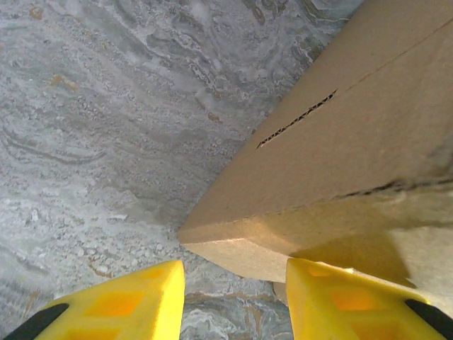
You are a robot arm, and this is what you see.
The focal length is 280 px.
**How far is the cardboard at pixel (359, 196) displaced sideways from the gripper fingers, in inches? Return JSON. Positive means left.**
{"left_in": -0.9}

